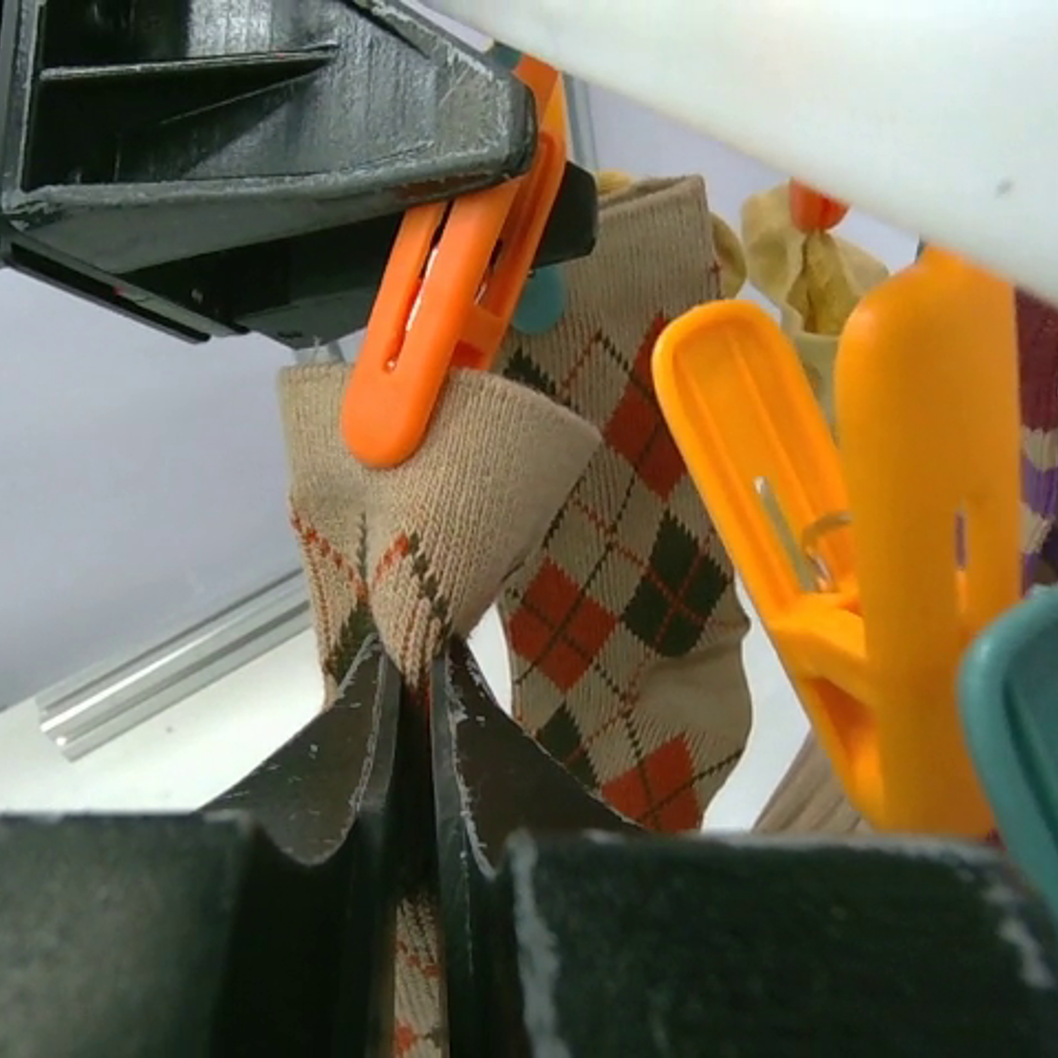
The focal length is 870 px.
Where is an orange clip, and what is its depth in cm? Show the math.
Position in the image: (466, 252)
Edges: (395, 242), (524, 288)
Size in the image = √((524 − 395)² + (288 − 242)²) = 137 px
Physical size ≈ 2.1 cm
Distance = focal length × physical size / size in the image = 870 × 2.1 / 137 = 13.3 cm
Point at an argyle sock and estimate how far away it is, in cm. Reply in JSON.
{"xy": [622, 616], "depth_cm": 20.4}
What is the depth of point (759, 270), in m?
0.209
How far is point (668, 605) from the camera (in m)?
0.209
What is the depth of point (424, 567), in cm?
12.7
